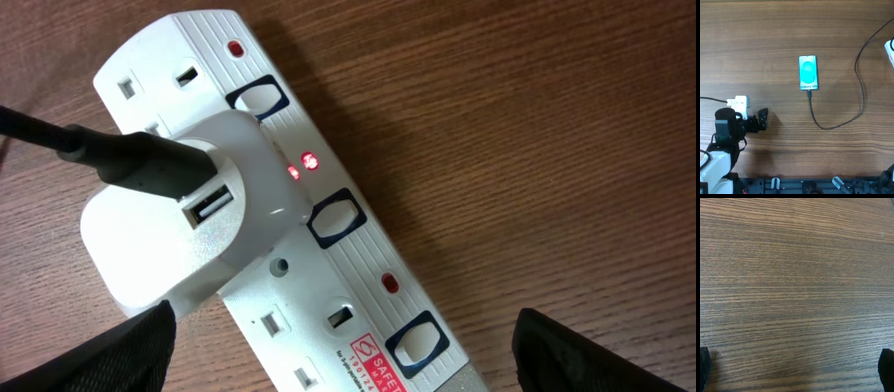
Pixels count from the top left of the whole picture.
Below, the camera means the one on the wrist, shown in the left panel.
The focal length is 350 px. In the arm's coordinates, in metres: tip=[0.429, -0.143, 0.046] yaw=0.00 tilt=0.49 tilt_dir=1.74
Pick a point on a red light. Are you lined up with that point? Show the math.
Red light: at (307, 163)
Where the gripper would land: (352, 297)
Gap right in the image ~ -0.018 m
Gap up in the image ~ 0.048 m
Image right, in the arm's axes = (cos(yaw), sin(yaw)) = (cos(0.00), sin(0.00)) = (1.000, 0.000)
Image up, in the arm's axes = (-sin(yaw), cos(yaw)) = (0.000, 1.000)
Move = gap right * image right + gap up * image up = -0.018 * (1.000, 0.000) + 0.048 * (0.000, 1.000) = (-0.018, 0.048) m
New position = tip + move = (0.429, -0.143) + (-0.018, 0.048) = (0.411, -0.095) m
Length of the move = sqrt((-0.018)**2 + 0.048**2) = 0.051 m
Lined up (within 0.02 m)? 0.051 >= 0.02, so no
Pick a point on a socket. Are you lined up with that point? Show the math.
Socket: at (359, 250)
Where the gripper would land: (352, 297)
Gap right in the image ~ 0.003 m
Gap up in the image ~ 0.016 m
Image right, in the arm's axes = (cos(yaw), sin(yaw)) = (cos(0.00), sin(0.00)) = (1.000, 0.000)
Image up, in the arm's axes = (-sin(yaw), cos(yaw)) = (0.000, 1.000)
Move = gap right * image right + gap up * image up = 0.003 * (1.000, 0.000) + 0.016 * (0.000, 1.000) = (0.003, 0.016) m
New position = tip + move = (0.429, -0.143) + (0.003, 0.016) = (0.432, -0.127) m
Length of the move = sqrt(0.003**2 + 0.016**2) = 0.016 m
Lined up (within 0.02 m)? 0.016 < 0.02, so yes
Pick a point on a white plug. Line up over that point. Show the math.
White plug: at (163, 245)
Where the gripper would land: (352, 297)
Gap right in the image ~ -0.053 m
Gap up in the image ~ 0.020 m
Image right, in the arm's axes = (cos(yaw), sin(yaw)) = (cos(0.00), sin(0.00)) = (1.000, 0.000)
Image up, in the arm's axes = (-sin(yaw), cos(yaw)) = (0.000, 1.000)
Move = gap right * image right + gap up * image up = -0.053 * (1.000, 0.000) + 0.020 * (0.000, 1.000) = (-0.053, 0.020) m
New position = tip + move = (0.429, -0.143) + (-0.053, 0.020) = (0.376, -0.123) m
Length of the move = sqrt((-0.053)**2 + 0.020**2) = 0.057 m
Lined up to begin with (within 0.02 m)? 0.057 >= 0.02, so no
